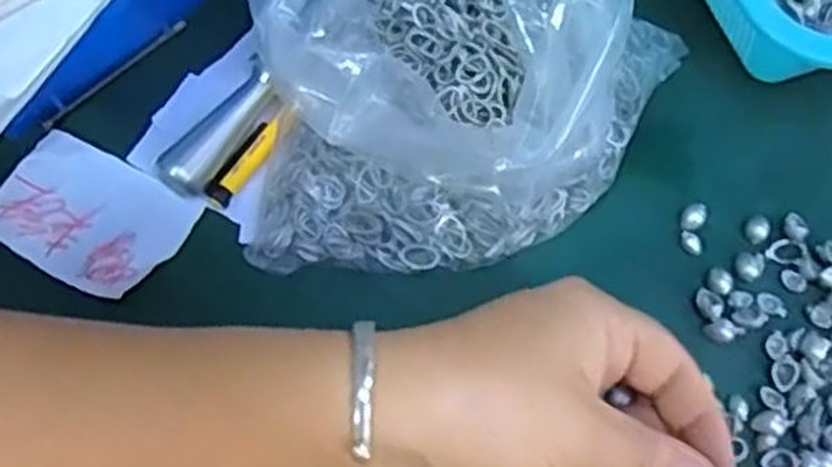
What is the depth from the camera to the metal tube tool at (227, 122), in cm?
36.5
